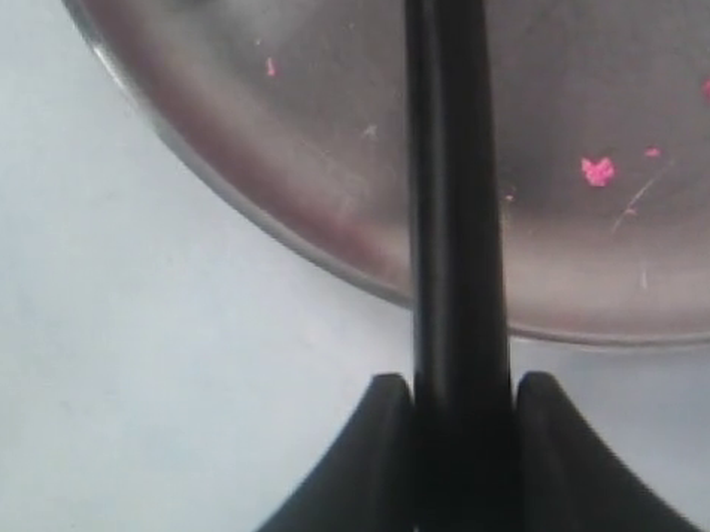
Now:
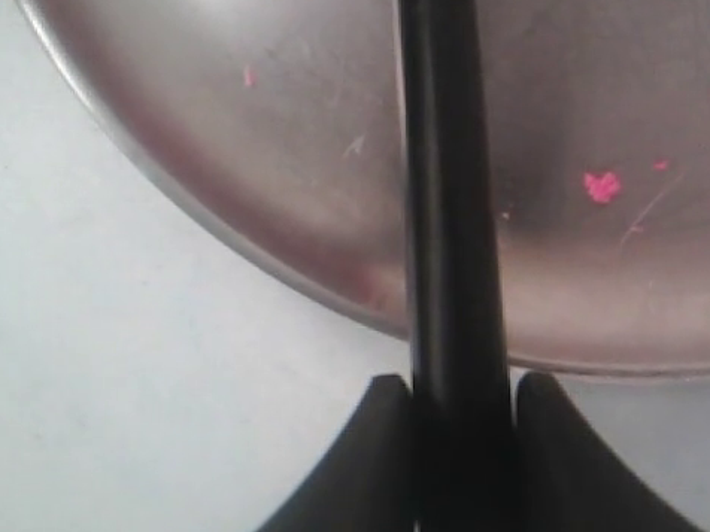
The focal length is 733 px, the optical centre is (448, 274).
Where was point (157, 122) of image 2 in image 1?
[187, 107]
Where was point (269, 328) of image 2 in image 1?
[286, 301]
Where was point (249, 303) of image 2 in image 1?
[269, 277]
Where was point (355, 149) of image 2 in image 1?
[370, 134]
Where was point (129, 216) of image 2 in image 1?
[157, 195]
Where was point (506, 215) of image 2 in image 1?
[510, 197]
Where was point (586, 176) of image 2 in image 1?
[584, 162]
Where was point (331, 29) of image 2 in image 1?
[349, 22]
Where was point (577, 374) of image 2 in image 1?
[572, 343]
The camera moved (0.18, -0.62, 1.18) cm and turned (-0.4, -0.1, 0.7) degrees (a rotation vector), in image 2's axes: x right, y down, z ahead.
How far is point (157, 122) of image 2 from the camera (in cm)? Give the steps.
In image 1: (187, 107)
Lens distortion: small
Without the rotation = (187, 107) rotated by (0.4, 0.1, -0.7) degrees = (186, 105)
Parallax in x = 186 − 157 = 29 px
Pixels from centre = 186 − 448 = -262 px
Depth = (focal length × move right − pixels from centre × move ahead) ÷ parallax = (733 × 0.18 − (-262) × 1.18) ÷ 29 = (131.94 − (-309.16)) ÷ 29 = 441.1 ÷ 29 = 15.2 cm
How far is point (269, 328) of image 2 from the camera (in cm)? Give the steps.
In image 1: (286, 301)
Lens distortion: small
Without the rotation = (286, 301) rotated by (0.4, 0.1, -0.7) degrees = (288, 298)
Parallax in y = 298 − 328 = -30 px
Pixels from centre = 298 − 274 = 24 px
Depth = (focal length × move down − pixels from centre × move ahead) ÷ parallax = (733 × (-0.62) − 24 × 1.18) ÷ (-30) = (-454.46 − 28.32) ÷ (-30) = -482.78 ÷ (-30) = 16.1 cm
